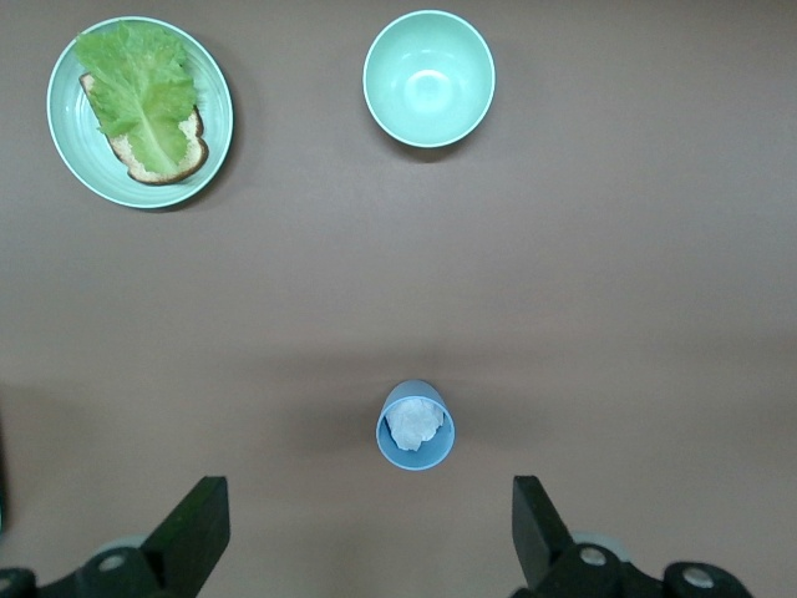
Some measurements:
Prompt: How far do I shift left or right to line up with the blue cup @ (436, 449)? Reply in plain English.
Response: 4.7 cm to the right to line up with the blue cup @ (436, 449).

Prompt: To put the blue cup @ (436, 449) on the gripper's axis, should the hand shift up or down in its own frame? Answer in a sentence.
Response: In the end effector's frame, the vertical direction toward the blue cup @ (436, 449) is down.

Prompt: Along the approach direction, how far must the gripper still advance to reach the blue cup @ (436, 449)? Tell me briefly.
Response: Approx. 35.0 cm.

